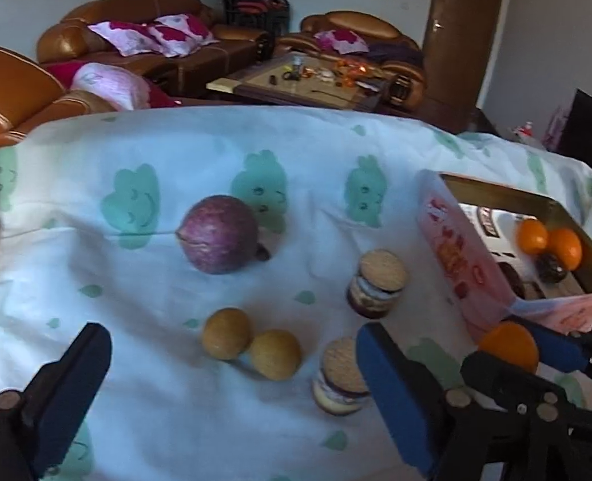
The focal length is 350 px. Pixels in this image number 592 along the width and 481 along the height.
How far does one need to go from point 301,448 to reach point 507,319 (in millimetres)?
125

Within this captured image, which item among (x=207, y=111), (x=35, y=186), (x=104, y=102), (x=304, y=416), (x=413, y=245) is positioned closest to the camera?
(x=304, y=416)

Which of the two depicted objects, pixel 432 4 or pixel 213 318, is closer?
pixel 213 318

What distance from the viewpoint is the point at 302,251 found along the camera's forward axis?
249 mm

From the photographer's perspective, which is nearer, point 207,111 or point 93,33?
point 207,111

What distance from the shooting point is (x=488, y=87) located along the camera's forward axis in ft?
12.14

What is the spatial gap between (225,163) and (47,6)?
8.408ft

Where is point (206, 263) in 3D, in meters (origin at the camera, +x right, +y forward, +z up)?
(-0.051, 0.196, -0.014)

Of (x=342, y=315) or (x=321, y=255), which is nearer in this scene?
(x=342, y=315)

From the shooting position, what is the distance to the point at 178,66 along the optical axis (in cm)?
193.0

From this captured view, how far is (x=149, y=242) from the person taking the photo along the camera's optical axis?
0.23 m

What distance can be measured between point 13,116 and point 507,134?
157.35 inches

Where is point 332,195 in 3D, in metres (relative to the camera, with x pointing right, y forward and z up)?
(0.030, 0.283, 0.036)

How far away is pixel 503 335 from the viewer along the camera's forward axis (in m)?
0.15

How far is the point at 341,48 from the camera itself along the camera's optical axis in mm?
3092

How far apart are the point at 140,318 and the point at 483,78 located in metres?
4.80

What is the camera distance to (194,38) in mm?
2376

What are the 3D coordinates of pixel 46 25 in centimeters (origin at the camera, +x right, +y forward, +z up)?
(-163.7, 160.6, 151.1)

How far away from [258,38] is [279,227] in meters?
3.44

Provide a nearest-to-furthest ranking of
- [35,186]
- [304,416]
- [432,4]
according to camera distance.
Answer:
[304,416]
[35,186]
[432,4]

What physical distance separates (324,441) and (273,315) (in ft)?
0.26

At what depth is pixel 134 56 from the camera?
5.576 feet

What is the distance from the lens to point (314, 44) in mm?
3094
